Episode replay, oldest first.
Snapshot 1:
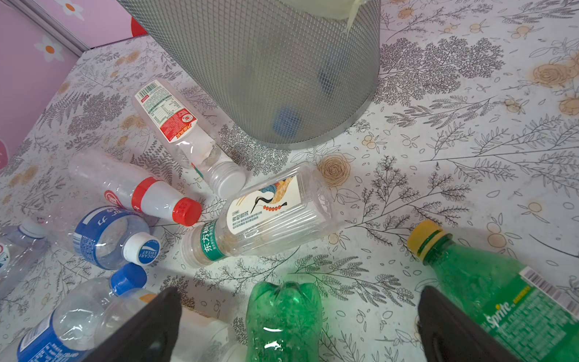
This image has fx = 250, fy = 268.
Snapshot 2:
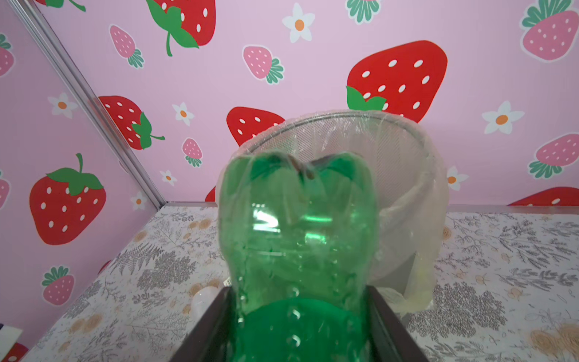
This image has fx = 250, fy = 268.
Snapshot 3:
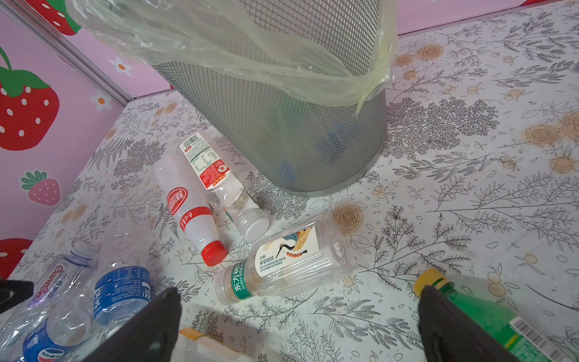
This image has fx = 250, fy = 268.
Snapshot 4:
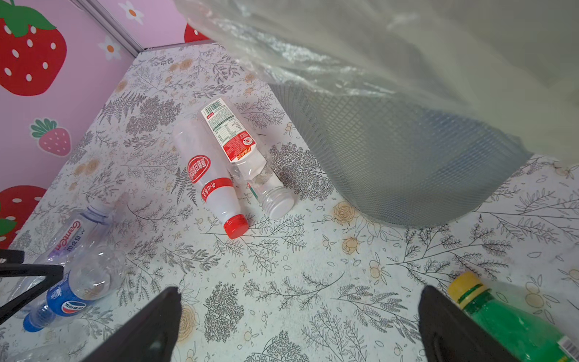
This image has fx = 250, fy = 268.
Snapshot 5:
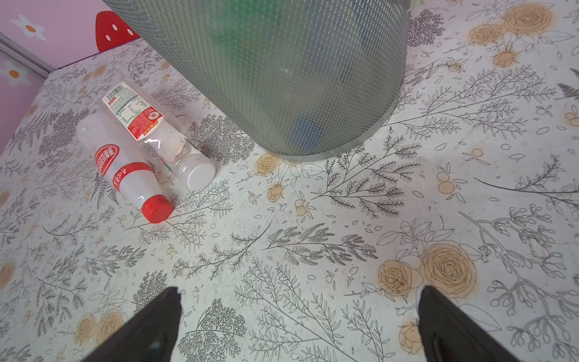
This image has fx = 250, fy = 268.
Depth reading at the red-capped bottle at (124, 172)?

0.324 m

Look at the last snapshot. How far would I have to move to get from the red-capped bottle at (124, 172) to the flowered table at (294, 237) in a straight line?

0.237 m

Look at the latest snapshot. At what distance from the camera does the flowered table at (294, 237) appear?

0.255 m

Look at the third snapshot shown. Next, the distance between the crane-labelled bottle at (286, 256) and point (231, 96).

0.156 m

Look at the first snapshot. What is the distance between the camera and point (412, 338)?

0.202 m

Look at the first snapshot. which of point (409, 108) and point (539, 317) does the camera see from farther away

point (409, 108)

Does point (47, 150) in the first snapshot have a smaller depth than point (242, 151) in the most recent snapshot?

nope

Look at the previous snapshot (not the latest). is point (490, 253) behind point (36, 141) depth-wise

nope

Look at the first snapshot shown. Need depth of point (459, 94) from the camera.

0.260 m

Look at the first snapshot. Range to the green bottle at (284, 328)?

0.189 m

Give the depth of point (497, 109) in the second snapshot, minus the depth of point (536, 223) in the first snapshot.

0.229 m

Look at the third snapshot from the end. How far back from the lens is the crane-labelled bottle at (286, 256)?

0.259 m

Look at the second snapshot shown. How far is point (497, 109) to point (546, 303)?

0.305 m

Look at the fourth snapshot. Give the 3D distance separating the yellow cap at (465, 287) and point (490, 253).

0.056 m

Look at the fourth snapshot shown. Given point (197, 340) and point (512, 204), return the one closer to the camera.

point (512, 204)

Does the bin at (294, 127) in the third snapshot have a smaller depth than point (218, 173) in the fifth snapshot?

yep

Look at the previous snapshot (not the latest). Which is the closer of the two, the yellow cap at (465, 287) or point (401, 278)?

the yellow cap at (465, 287)

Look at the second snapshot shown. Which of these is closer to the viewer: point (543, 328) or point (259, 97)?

point (543, 328)

